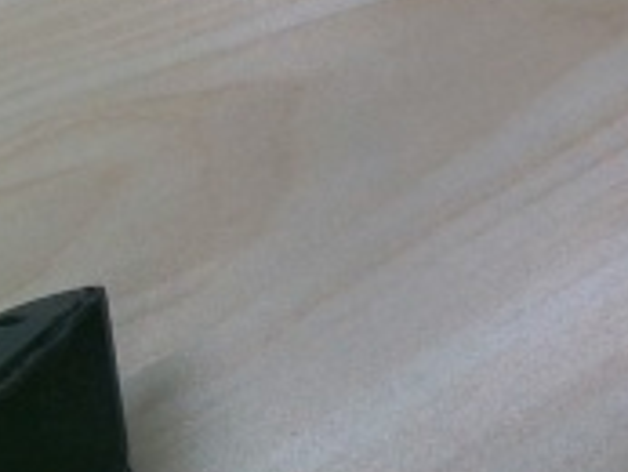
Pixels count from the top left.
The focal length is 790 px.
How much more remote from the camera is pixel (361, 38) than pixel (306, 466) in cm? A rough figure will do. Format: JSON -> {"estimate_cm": 3}
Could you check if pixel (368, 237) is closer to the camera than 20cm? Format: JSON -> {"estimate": true}
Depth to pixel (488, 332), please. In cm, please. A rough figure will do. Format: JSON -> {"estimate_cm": 10}
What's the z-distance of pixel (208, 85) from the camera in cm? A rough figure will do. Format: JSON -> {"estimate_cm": 13}
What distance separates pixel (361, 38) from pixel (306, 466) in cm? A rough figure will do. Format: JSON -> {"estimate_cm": 7}
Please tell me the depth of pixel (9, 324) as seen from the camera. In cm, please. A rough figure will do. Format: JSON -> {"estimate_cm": 8}
